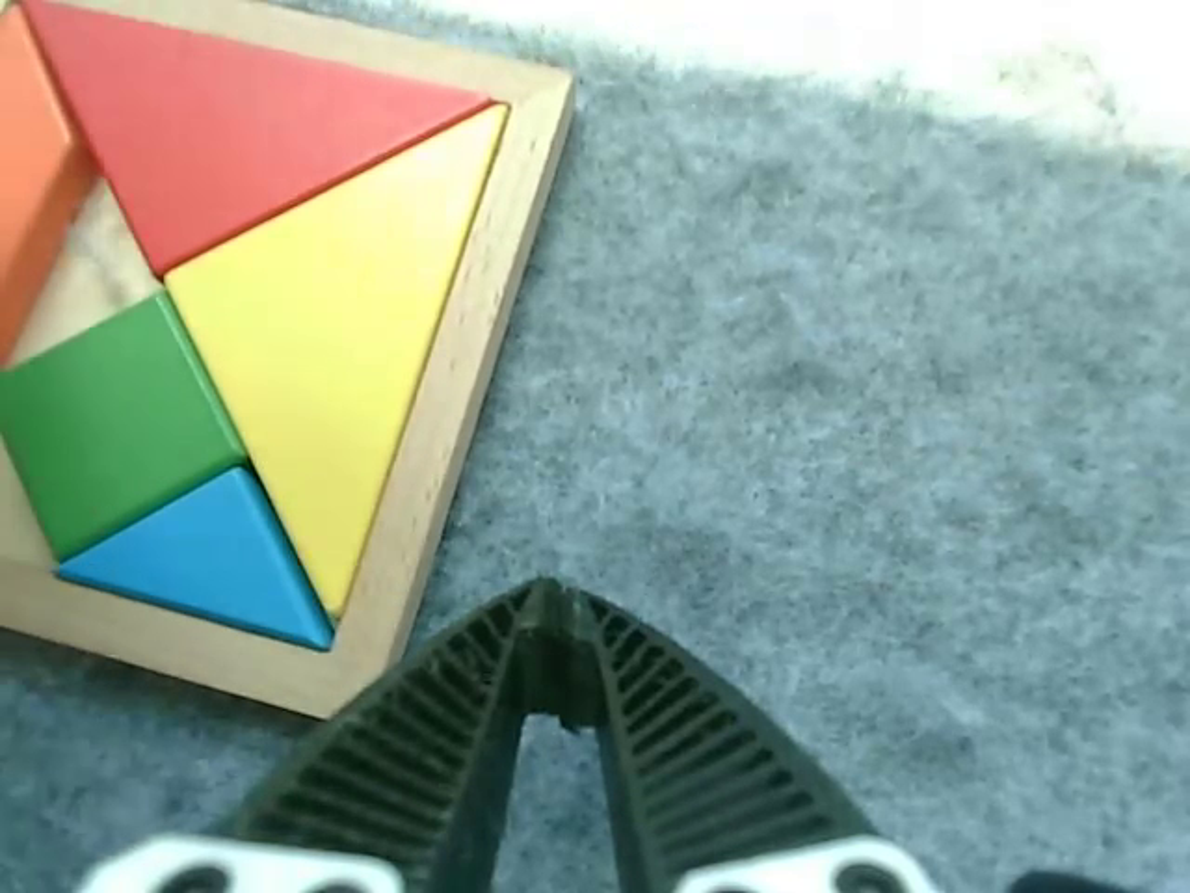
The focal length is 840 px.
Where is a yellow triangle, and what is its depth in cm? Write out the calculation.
Pixel: (311, 311)
Edge pixels: (168, 277), (422, 362)
Apparent size = √((422 - 168)² + (362 - 277)²) = 268 px
True size ≈ 4.5 cm
Distance from the camera = focal length · true size / apparent size = 840 · 4.5 / 268 = 14.1 cm
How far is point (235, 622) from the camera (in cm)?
13.0
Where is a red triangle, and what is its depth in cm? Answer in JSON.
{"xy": [212, 134], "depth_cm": 14.7}
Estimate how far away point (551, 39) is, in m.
0.161
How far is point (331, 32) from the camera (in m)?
0.152
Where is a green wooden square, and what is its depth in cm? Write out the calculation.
Pixel: (114, 419)
Edge pixels: (18, 472), (208, 378)
Apparent size = √((208 - 18)² + (472 - 378)²) = 212 px
True size ≈ 3.3 cm
Distance from the camera = focal length · true size / apparent size = 840 · 3.3 / 212 = 13.1 cm
